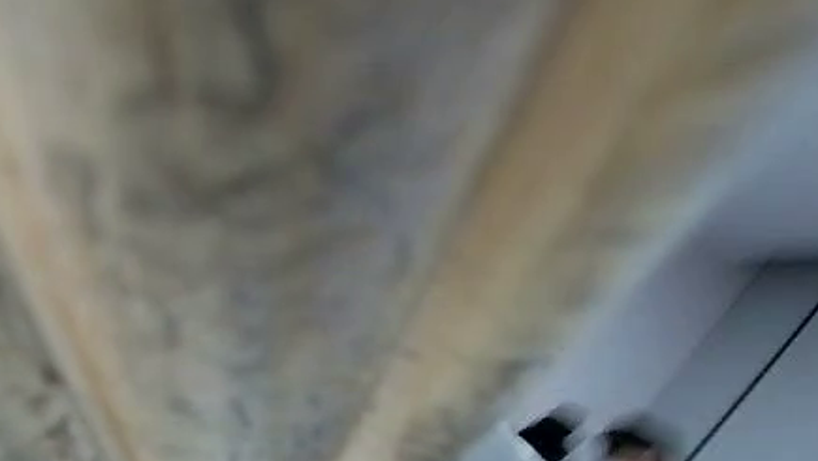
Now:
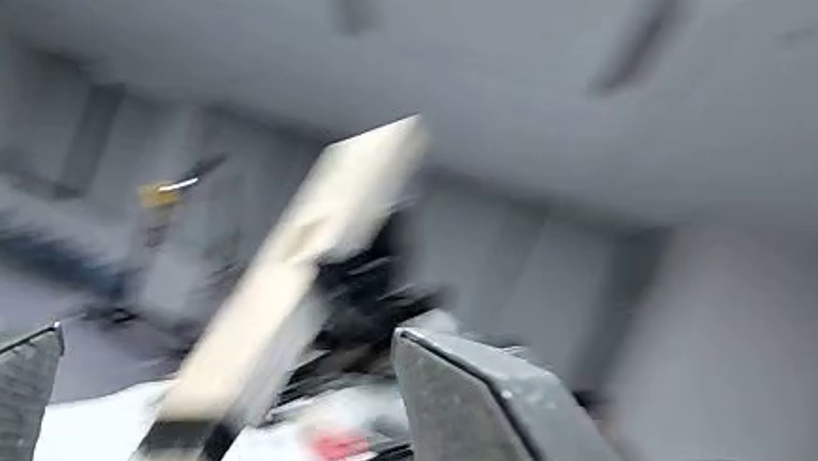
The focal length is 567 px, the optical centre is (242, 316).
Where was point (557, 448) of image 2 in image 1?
on the gripper
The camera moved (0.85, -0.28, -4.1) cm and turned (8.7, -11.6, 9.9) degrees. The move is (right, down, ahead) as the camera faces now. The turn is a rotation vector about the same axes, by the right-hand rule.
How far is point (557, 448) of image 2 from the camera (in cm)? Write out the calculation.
Same point in image 1: it moves with the camera, so can't triangulate
Estimated depth ≈ 5.8 cm
